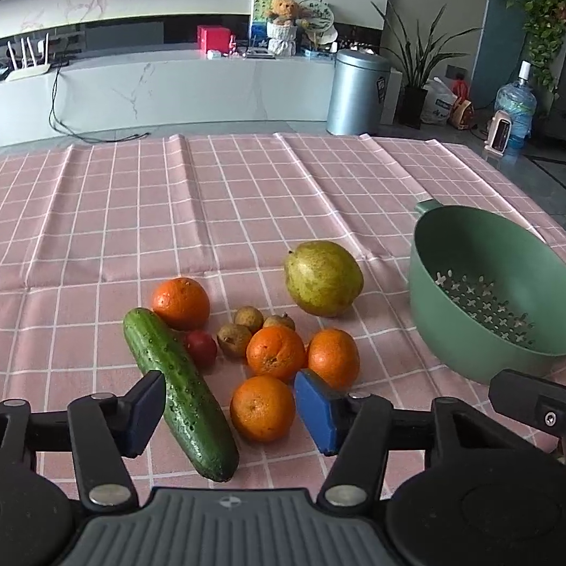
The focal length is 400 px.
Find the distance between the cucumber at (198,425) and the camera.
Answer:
Roughly 0.239 metres.
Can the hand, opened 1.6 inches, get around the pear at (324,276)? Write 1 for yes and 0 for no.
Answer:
0
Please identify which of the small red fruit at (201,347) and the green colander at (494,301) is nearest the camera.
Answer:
The small red fruit.
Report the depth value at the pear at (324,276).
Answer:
Roughly 0.318 metres.
